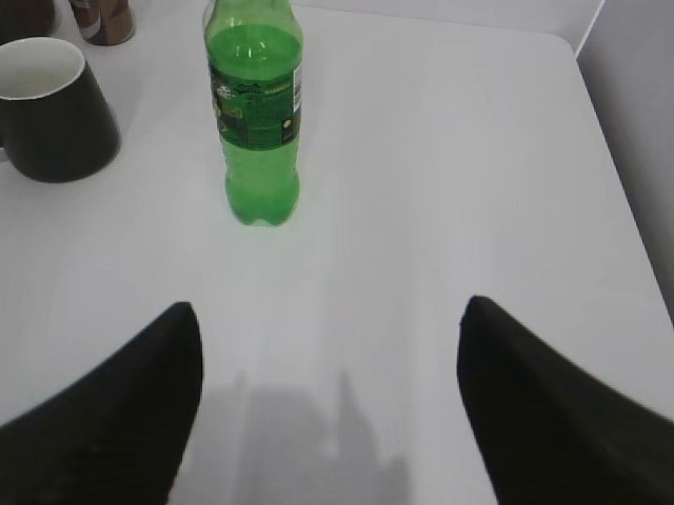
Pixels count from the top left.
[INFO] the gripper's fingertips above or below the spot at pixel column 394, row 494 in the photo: above
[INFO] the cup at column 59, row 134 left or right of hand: left
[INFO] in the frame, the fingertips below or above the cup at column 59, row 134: below
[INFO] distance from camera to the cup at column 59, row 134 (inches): 15.4
